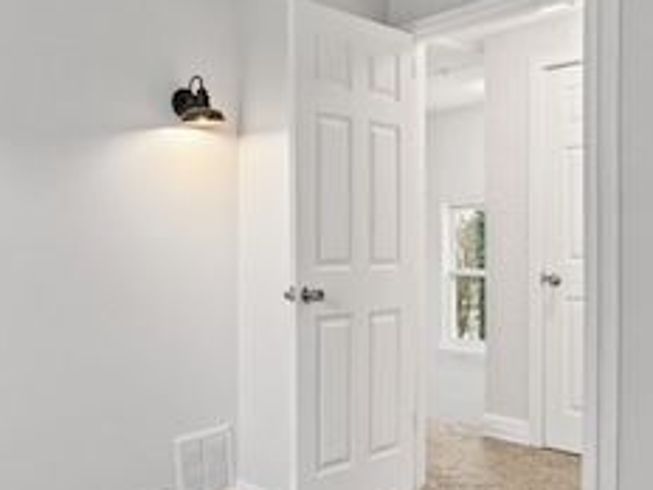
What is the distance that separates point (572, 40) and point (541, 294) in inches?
55.3

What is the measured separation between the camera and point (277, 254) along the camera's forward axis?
10.9 feet

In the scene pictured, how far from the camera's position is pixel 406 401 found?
3487 millimetres

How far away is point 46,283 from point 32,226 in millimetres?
219

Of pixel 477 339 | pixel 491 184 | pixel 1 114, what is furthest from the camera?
pixel 477 339

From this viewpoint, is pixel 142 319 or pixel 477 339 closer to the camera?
pixel 142 319

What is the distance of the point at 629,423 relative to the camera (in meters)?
2.88

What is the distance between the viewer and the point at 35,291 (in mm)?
2711

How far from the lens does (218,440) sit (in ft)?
11.0

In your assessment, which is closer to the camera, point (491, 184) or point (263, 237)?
point (263, 237)

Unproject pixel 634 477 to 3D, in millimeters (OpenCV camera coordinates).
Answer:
(1026, 805, 2876)

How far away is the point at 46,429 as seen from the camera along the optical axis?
2737mm

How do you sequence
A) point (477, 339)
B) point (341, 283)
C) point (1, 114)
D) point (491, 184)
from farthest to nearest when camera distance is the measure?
point (477, 339) > point (491, 184) > point (341, 283) > point (1, 114)

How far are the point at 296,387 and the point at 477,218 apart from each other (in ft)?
16.4

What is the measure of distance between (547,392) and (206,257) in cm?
224

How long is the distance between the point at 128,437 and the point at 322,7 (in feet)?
6.28

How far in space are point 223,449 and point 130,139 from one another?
143 cm

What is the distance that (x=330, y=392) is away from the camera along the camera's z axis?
3071 millimetres

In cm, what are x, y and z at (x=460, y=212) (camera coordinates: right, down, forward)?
(119, -31, 767)

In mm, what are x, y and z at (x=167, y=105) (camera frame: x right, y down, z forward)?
(-694, -591, 3181)

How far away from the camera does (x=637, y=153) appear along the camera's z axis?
2863 mm

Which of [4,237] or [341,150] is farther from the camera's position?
[341,150]

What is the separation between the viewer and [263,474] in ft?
11.0
